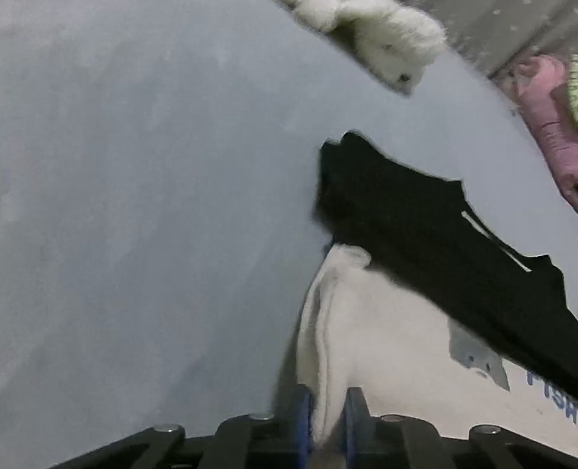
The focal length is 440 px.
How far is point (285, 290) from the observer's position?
0.22 metres

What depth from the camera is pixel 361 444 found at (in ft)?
0.31

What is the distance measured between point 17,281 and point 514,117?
1.31 meters

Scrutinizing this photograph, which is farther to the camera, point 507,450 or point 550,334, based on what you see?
point 550,334

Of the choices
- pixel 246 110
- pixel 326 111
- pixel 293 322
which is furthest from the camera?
pixel 326 111

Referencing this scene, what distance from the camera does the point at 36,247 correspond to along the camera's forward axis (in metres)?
0.16

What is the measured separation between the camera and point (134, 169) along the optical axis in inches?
8.47

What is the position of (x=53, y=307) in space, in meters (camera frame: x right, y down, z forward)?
(-0.090, 0.025, 0.147)

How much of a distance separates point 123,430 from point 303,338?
0.295 feet

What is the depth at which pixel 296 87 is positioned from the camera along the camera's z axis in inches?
15.29

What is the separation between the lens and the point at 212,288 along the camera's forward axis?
0.642 feet

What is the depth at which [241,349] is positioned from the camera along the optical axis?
183 mm

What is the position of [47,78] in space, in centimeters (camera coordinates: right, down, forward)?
(-14.4, -9.7, 22.2)

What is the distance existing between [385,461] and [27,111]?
0.23 metres

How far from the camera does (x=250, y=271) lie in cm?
21.4

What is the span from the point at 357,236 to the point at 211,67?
0.18 metres

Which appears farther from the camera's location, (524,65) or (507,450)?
(524,65)

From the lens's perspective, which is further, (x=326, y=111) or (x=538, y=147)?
(x=538, y=147)

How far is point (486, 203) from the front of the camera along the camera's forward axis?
19.58 inches

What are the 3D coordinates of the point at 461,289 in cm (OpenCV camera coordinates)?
(12.0, 3.6, 28.7)

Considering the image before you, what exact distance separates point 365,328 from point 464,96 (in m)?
0.81

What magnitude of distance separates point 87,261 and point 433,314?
0.684ft

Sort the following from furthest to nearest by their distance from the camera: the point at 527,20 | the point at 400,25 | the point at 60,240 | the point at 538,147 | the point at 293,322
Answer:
the point at 527,20, the point at 538,147, the point at 400,25, the point at 293,322, the point at 60,240
